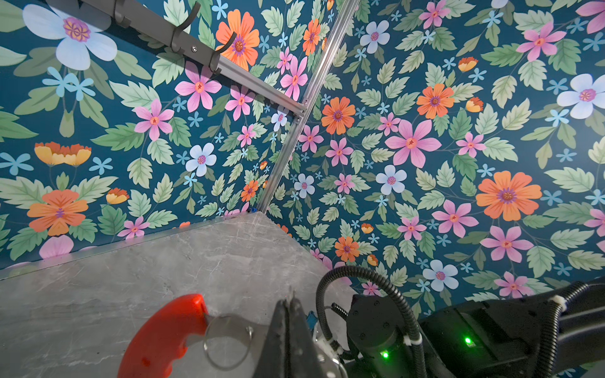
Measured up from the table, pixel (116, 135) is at 210 millimeters.
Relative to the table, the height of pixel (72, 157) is 168 millimeters.
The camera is 376 millimeters above the table.
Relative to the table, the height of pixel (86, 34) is 342 millimeters.
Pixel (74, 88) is 270 millimeters above the table.
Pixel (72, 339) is 0 millimeters above the table.
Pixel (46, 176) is 136 millimeters above the table.
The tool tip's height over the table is 303 millimeters.
